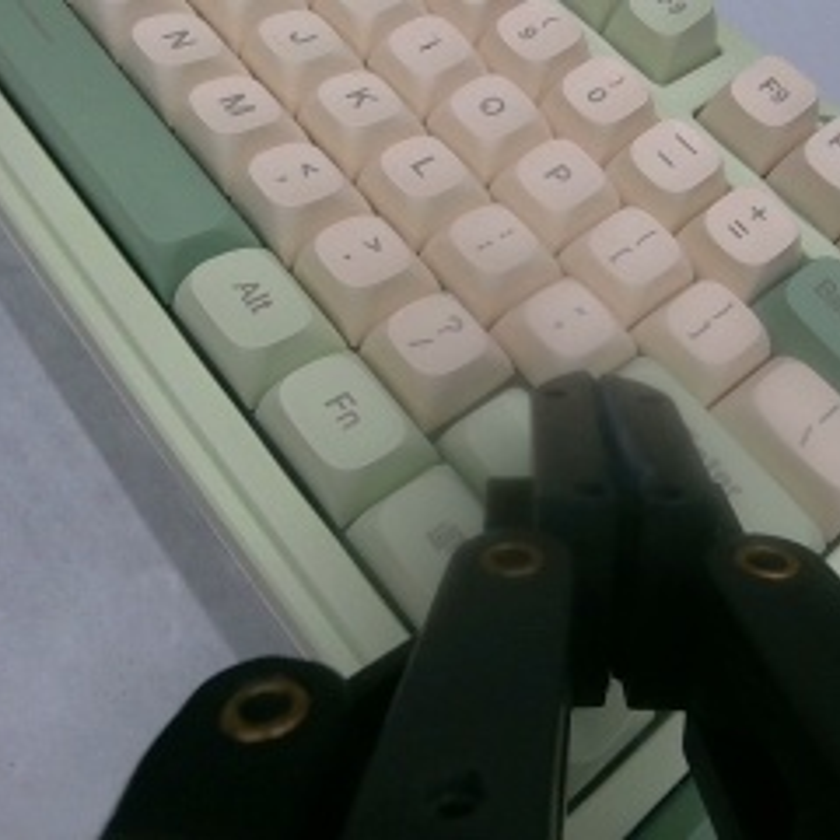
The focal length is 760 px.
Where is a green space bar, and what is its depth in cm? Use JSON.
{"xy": [173, 222], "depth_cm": 11.7}
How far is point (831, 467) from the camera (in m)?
0.115
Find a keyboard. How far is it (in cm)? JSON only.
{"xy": [369, 208], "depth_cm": 12.8}
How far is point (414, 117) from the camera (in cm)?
13.7
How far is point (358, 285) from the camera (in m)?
0.116
